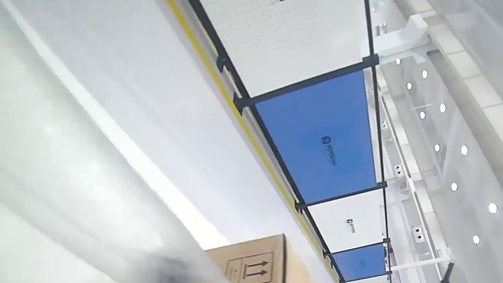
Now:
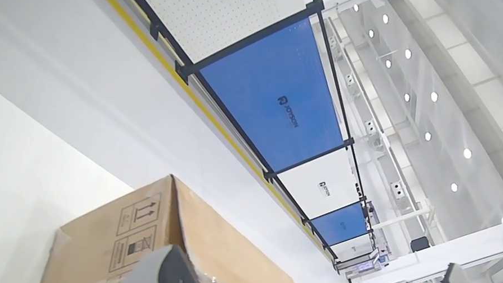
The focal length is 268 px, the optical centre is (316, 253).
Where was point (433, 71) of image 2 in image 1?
[467, 127]
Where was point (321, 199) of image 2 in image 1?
[346, 235]
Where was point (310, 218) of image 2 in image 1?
[331, 252]
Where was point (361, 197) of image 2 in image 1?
[385, 239]
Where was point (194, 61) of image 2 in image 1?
[251, 95]
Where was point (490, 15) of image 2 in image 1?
out of view
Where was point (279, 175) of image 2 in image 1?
[309, 207]
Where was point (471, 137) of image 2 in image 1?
[499, 193]
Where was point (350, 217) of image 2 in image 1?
[371, 256]
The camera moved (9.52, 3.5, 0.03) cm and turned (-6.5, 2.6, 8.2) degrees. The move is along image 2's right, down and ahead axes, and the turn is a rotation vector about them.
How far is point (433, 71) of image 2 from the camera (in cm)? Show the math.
In image 1: (467, 127)
Lens distortion: too large to triangulate
Depth ~ 571.5 cm
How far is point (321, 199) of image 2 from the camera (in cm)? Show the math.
In image 1: (346, 235)
Lens distortion: small
With the camera's turn undone = (346, 235) rotated by (6.5, -2.6, -8.2) degrees = (329, 201)
Parallax in x = 329 - 321 = 8 px, too small to triangulate
Depth ~ 389.1 cm
